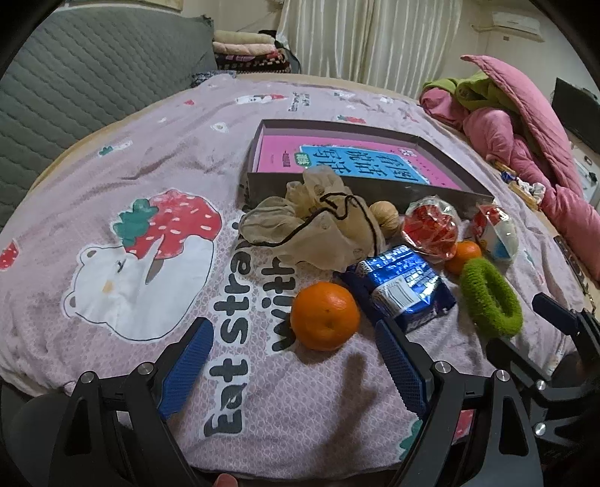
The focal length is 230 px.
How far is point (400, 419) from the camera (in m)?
0.103
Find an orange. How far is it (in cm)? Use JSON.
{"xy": [324, 317], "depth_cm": 11.7}
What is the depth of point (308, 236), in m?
0.135
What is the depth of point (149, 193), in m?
0.209
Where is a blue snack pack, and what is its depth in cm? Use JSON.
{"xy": [401, 284], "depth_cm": 13.5}
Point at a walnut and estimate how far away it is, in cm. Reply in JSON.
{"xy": [384, 217], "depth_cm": 17.8}
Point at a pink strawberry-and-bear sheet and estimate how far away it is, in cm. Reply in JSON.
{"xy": [142, 247], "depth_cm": 16.7}
